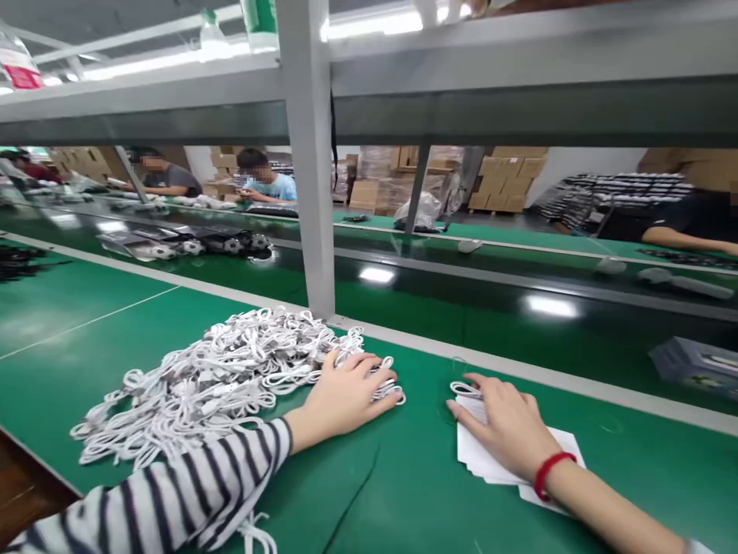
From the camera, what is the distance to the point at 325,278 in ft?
1.370

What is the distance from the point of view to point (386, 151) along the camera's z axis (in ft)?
12.620

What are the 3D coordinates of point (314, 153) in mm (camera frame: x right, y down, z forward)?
(-67, -198, 290)

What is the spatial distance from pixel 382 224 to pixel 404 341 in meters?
1.047

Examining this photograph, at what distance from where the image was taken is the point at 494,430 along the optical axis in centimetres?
28.0

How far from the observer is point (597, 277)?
817mm

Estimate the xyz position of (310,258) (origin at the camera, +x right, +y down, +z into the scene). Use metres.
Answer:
(-0.097, -0.040, 0.391)

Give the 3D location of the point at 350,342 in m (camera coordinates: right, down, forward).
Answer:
(-0.031, 0.142, 0.397)

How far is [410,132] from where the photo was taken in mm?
889

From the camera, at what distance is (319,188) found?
0.318m

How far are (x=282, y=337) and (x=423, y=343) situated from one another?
0.806 ft

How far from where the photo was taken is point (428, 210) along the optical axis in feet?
3.416

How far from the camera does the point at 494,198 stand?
480.0 centimetres

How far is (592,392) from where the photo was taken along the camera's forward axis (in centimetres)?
36.0
